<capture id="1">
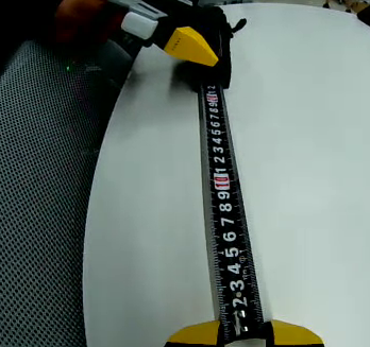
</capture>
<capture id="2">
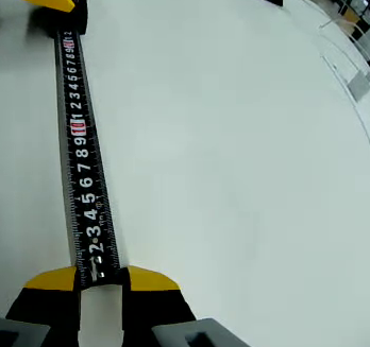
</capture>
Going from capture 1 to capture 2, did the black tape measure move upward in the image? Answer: yes
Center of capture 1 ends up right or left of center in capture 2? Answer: left
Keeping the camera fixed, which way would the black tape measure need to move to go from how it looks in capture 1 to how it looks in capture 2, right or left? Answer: left
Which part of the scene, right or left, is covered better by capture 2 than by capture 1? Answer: right
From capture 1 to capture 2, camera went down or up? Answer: down
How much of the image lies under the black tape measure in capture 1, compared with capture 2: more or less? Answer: less
